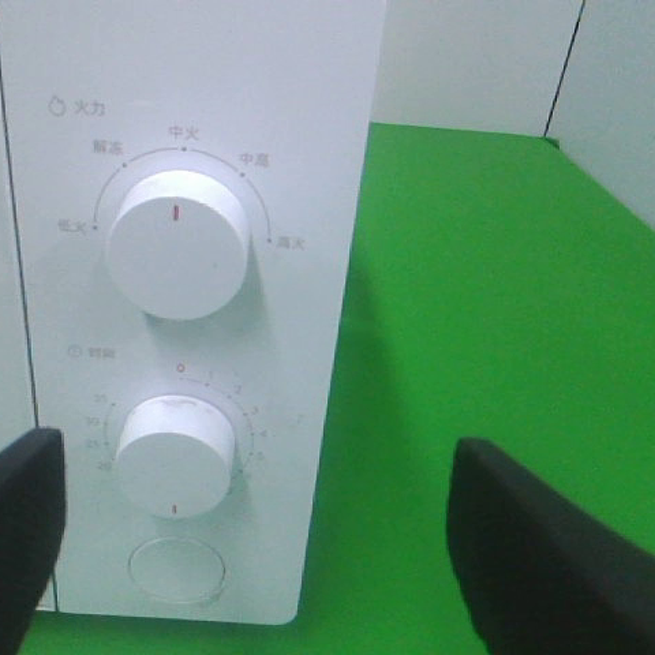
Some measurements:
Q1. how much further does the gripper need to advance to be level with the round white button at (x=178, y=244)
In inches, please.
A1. 2.6

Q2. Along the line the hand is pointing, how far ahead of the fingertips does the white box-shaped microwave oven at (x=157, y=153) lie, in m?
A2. 0.078

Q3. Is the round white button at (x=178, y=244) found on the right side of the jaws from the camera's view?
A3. no

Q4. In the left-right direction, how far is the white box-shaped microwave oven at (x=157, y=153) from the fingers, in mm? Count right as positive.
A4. -26

